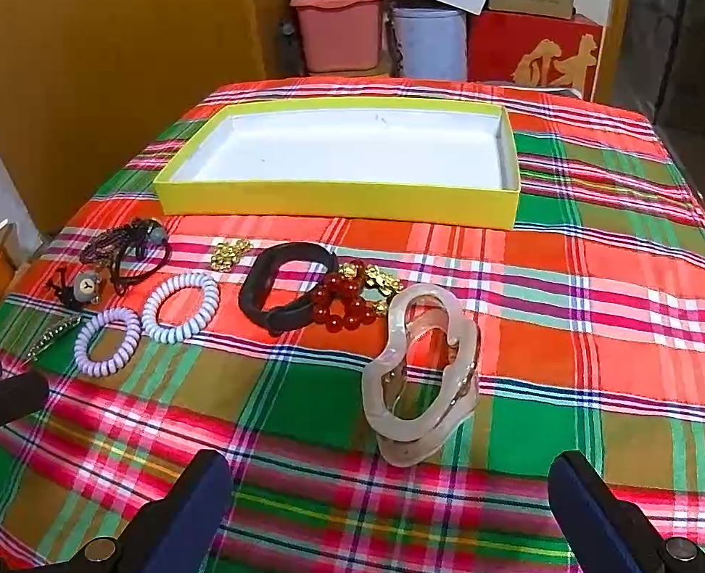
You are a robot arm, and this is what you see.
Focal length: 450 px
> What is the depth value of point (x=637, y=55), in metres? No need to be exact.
1.34 metres
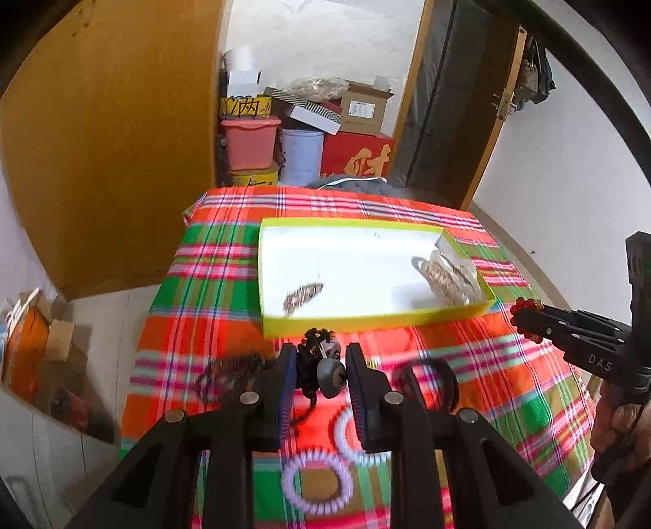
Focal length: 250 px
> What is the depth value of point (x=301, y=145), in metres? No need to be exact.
0.90 metres
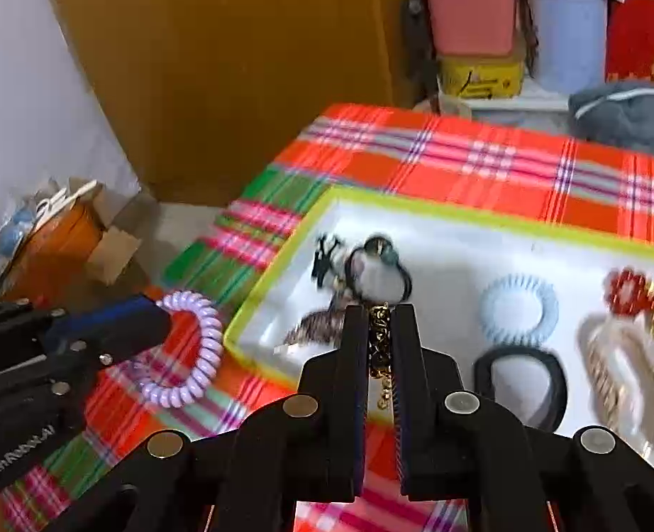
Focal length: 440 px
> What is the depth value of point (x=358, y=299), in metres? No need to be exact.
0.27 metres
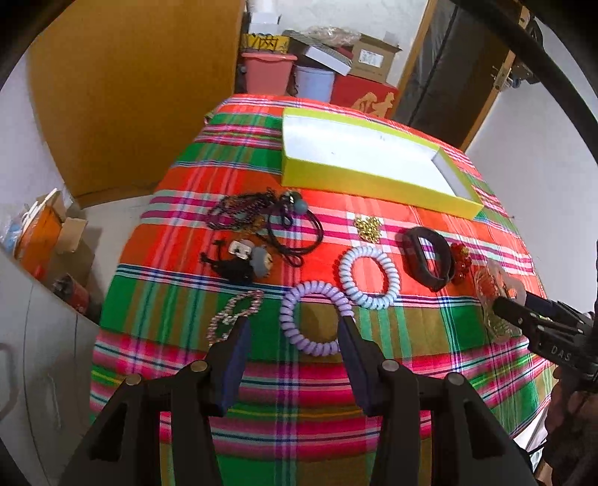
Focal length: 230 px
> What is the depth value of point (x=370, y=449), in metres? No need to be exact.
0.10 metres
